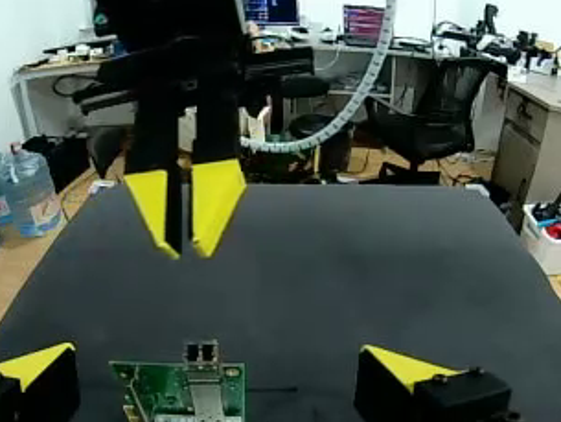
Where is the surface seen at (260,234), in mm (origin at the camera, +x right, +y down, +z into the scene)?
(-27, 32, 513)

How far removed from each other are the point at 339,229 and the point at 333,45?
6.655 ft

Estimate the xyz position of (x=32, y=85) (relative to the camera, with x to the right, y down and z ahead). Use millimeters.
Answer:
(-1799, -945, 2324)

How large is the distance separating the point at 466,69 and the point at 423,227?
5.004 feet

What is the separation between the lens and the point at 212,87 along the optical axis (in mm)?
194

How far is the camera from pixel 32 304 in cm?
37.1

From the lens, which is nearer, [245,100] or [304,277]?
[245,100]

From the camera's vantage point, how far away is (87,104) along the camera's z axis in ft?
0.655

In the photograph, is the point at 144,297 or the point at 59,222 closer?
the point at 144,297

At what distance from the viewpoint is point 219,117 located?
180mm

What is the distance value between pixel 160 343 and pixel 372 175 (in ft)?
6.977

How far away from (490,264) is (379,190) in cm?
22.2

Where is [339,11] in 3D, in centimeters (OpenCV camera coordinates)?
(48.0, -144.4, 256.8)

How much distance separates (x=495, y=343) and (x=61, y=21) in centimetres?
339.9

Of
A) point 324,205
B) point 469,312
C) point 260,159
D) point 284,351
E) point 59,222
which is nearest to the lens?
point 284,351

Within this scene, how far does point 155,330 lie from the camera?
0.365m

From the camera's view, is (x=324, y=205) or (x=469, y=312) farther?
(x=324, y=205)

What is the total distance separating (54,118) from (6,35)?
86.1 centimetres

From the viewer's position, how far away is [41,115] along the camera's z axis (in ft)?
8.214

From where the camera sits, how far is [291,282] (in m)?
0.436

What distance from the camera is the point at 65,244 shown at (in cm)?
47.4

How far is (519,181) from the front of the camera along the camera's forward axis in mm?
1694

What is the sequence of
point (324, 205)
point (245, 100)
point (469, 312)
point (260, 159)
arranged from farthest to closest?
1. point (260, 159)
2. point (324, 205)
3. point (469, 312)
4. point (245, 100)
